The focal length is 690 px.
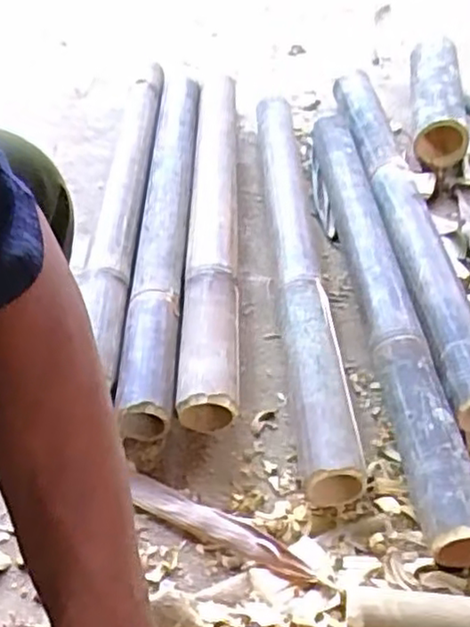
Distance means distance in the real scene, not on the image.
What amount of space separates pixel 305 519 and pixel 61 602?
29.9cm

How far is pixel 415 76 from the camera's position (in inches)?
41.78

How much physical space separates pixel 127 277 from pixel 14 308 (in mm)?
428

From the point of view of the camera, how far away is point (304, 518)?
1.956ft

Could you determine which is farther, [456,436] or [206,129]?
[206,129]

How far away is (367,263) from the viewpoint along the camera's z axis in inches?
29.68

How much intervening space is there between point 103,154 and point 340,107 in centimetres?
35.2

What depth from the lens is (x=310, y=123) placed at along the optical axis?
106.9 centimetres

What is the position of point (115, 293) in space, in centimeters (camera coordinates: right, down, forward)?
(-12.7, -2.0, 72.7)

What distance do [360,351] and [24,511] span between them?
1.526ft

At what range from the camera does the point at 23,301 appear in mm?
320

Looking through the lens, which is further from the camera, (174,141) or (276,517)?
(174,141)

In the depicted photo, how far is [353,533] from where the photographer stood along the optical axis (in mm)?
582

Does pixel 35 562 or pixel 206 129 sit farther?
pixel 206 129

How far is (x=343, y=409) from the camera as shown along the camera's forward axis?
612mm

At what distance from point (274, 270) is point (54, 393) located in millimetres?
497

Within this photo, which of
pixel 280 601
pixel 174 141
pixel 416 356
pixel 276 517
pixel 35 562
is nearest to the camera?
pixel 35 562

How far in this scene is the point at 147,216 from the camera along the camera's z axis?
2.688 ft

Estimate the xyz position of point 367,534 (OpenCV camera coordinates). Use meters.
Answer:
(0.111, 0.186, 0.579)

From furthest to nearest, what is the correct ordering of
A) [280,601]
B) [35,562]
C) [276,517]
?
[276,517], [280,601], [35,562]

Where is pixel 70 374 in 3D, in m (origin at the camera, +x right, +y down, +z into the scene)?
(-0.079, 0.030, 0.328)

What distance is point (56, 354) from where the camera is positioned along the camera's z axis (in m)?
0.326

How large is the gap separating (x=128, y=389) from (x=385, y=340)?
256 millimetres
